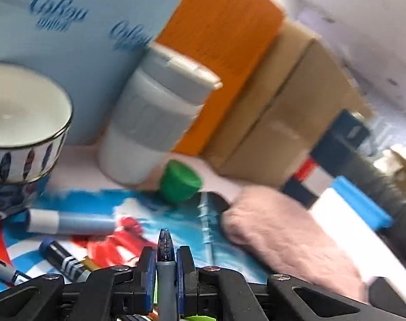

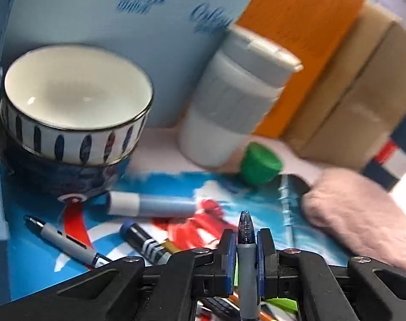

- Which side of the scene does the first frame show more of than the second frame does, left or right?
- Right
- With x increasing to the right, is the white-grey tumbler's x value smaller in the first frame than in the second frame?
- Yes
